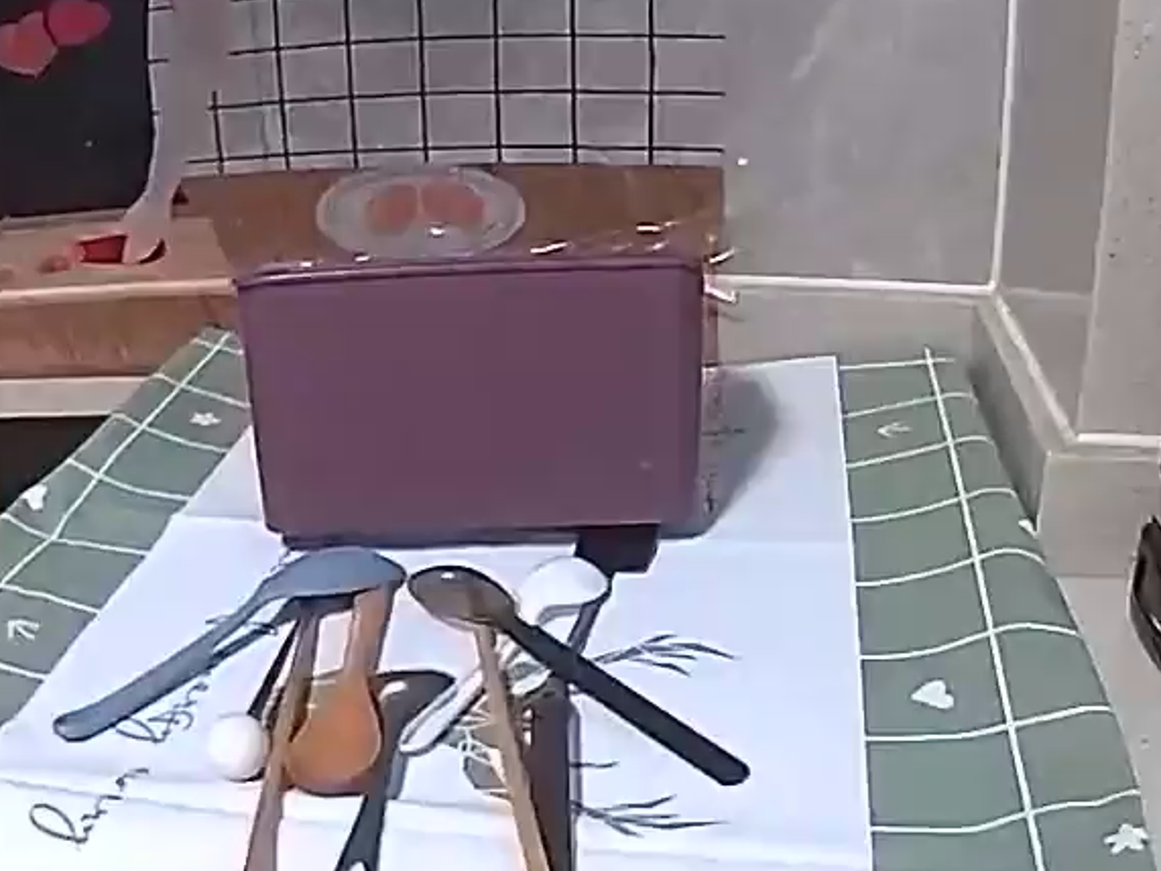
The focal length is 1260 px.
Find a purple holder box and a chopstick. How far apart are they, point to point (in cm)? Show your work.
Purple holder box: at (456, 401), depth ≈ 48.2 cm
Chopstick: at (310, 621), depth ≈ 46.8 cm
Difference across the image ≈ 10.1 cm
Depth difference = 48.2 - 46.8 = 1.4 cm
Distance = √(difference across the image² + depth difference²) = √(10.1² + 1.4²) = 10.2 cm
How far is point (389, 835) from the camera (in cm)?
36.2
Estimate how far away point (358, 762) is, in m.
0.386
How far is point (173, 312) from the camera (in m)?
0.687
